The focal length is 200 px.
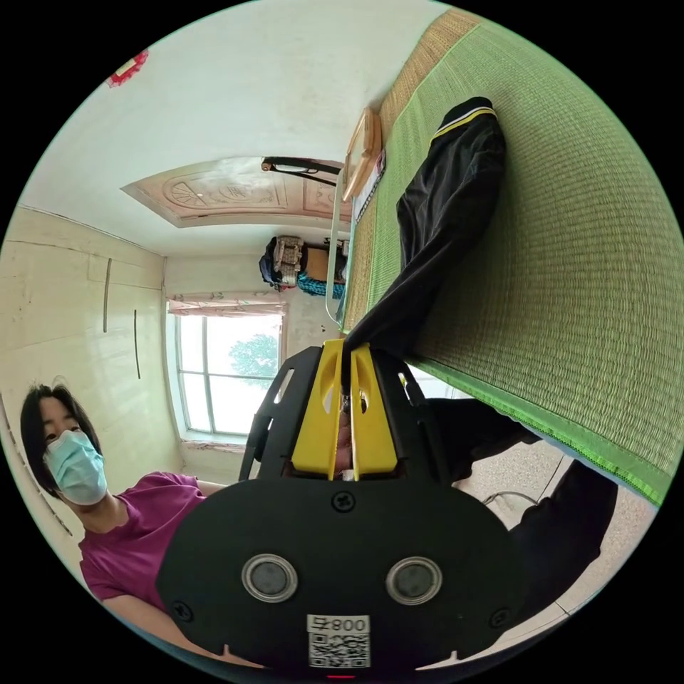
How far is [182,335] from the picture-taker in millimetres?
2948

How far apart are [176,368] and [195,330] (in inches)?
35.84

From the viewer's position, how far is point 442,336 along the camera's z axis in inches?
10.56

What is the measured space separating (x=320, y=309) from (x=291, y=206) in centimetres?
166.5

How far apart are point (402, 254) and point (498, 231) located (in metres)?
0.242

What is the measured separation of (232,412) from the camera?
3.392 metres

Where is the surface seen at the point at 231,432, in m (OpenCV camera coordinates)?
(-2.336, 1.746, 3.464)

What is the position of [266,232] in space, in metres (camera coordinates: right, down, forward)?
(-0.919, -1.319, 2.002)

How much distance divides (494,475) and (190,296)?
3965 millimetres

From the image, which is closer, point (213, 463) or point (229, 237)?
point (229, 237)

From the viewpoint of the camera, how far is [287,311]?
3.005 m

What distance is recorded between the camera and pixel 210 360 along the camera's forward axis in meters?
3.125

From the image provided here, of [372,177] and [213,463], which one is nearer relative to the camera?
[372,177]

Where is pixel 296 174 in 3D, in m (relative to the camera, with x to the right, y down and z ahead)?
(-0.323, -1.126, 1.006)

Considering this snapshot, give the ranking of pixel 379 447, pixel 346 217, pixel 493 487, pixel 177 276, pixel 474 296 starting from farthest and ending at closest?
pixel 177 276 > pixel 346 217 > pixel 493 487 > pixel 474 296 > pixel 379 447

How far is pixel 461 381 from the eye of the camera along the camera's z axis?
0.736ft

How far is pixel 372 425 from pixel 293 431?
0.096ft

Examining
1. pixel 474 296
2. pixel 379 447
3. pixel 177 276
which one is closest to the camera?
pixel 379 447

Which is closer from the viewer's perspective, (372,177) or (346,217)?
(372,177)

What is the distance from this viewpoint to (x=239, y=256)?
8.651 feet

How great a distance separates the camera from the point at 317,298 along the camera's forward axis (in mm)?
3067

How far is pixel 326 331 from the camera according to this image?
3.195 m

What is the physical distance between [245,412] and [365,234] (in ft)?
12.384
